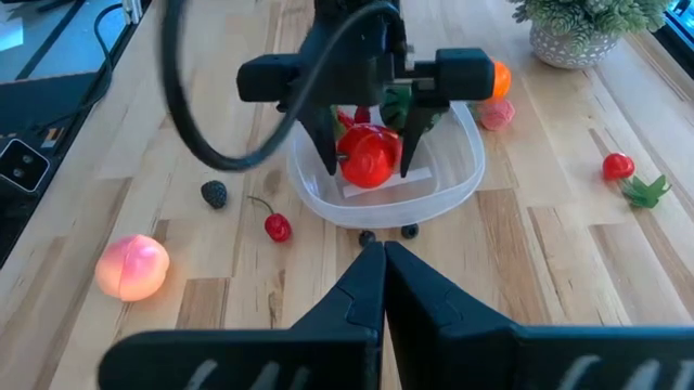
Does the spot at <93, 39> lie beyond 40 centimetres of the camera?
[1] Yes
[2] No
[1] Yes
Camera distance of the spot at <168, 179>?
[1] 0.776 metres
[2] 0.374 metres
[2] 0.374 metres
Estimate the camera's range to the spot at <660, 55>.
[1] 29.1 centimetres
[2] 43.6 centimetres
[2] 43.6 centimetres
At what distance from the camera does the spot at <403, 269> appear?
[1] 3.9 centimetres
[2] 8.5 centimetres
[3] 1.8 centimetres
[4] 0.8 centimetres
[2] 8.5 centimetres
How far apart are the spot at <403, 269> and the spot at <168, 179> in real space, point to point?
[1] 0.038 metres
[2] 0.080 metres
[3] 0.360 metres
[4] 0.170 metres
[3] 0.360 metres
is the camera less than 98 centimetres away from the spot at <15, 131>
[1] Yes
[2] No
[1] Yes
